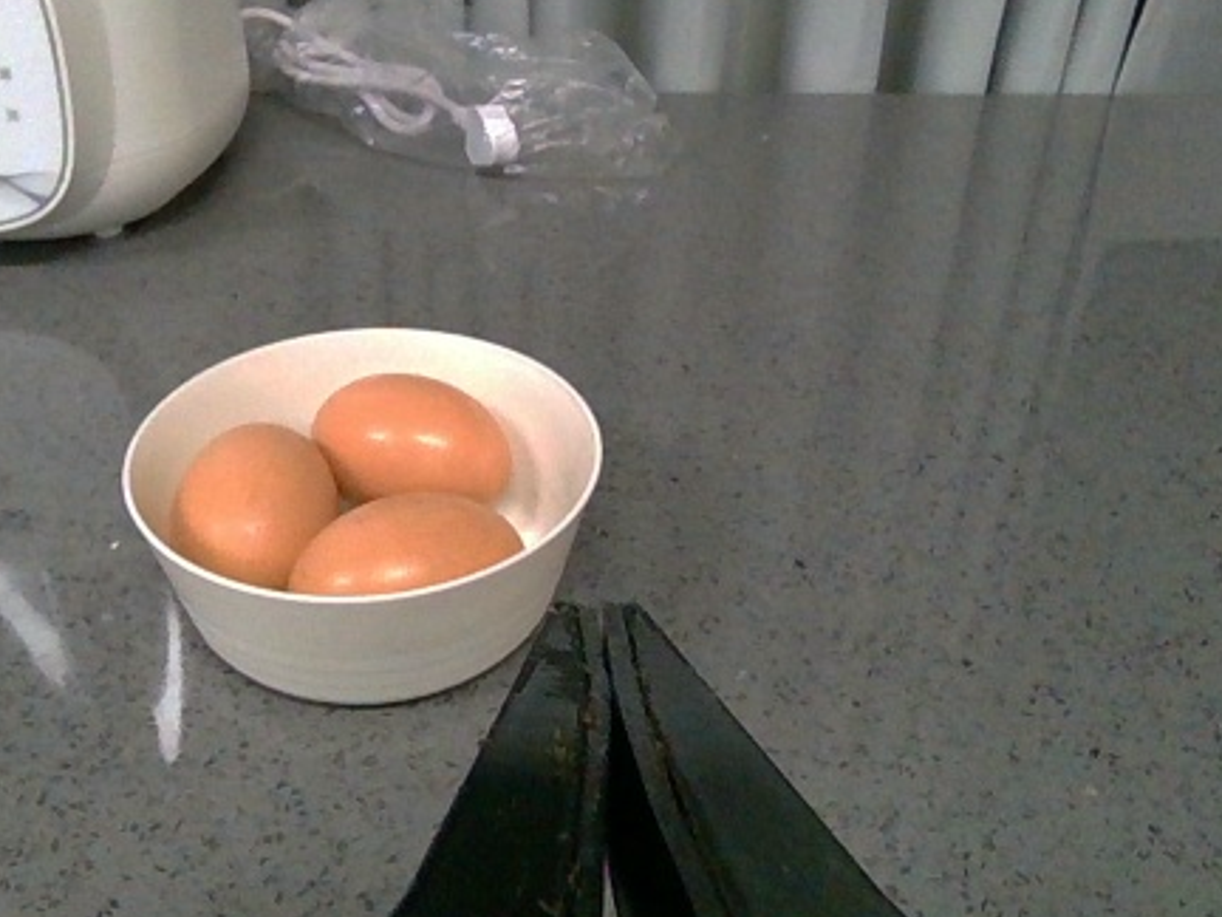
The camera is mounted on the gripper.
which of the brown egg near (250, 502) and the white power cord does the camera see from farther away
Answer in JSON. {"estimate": "white power cord"}
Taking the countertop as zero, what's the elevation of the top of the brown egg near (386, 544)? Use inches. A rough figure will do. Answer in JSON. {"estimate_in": 2}
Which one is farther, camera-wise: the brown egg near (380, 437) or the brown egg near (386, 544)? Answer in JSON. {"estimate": "brown egg near (380, 437)"}
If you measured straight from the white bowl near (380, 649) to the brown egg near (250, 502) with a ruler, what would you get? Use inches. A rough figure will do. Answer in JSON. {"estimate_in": 2}
